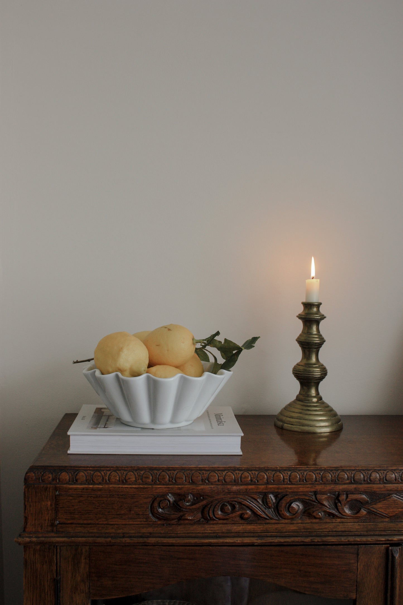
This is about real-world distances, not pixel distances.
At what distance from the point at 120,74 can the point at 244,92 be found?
0.90ft

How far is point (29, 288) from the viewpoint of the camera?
1.04 meters

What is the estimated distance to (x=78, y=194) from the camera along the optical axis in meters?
1.04

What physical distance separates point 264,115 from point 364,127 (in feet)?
0.76

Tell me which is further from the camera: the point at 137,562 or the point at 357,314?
the point at 357,314

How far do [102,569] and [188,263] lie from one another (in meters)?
0.61

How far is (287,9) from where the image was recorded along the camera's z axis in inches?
41.7

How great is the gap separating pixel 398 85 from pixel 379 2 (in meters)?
0.19

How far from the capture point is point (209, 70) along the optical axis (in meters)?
1.05

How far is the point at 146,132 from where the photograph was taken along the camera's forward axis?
1.04 m

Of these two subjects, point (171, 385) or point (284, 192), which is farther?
point (284, 192)

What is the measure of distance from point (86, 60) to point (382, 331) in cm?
90

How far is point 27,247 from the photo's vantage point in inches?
40.7

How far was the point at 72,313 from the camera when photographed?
105 cm

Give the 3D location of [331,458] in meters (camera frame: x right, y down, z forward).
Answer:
(0.21, 0.25, 0.77)

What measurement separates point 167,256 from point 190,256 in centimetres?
5

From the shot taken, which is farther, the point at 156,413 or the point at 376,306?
the point at 376,306

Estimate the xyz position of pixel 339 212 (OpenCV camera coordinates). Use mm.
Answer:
(316, -206, 1084)

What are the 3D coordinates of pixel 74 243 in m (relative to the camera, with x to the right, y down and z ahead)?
(-0.28, -0.13, 1.04)

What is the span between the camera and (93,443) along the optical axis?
762 mm

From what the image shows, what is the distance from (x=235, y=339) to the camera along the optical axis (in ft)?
3.53
